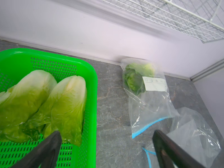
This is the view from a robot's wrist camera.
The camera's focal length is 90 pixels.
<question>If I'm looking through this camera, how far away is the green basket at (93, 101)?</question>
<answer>25.5 cm</answer>
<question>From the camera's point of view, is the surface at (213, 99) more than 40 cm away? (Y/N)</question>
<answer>Y</answer>
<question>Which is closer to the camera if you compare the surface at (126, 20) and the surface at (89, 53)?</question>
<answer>The surface at (126, 20)</answer>
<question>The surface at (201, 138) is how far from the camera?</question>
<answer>47.4 cm</answer>
